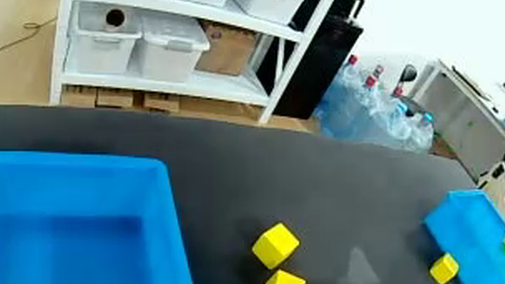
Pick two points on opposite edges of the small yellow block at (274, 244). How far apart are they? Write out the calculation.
Physical span ≈ 4.2 cm
Edge pixels: (260, 260), (289, 230)
Span in pixels = √((289 - 260)² + (260 - 230)²) = 42 px
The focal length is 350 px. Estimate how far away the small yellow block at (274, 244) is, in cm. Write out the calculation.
Depth = focal length · physical span / span in pixels = 350 · 4.2 / 42 = 35.0 cm
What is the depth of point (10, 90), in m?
1.290
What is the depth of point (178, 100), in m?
1.725
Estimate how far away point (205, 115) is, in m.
1.753
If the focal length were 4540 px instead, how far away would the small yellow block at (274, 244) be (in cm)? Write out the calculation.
Depth = focal length · physical span / span in pixels = 4540 · 4.2 / 42 = 454.0 cm
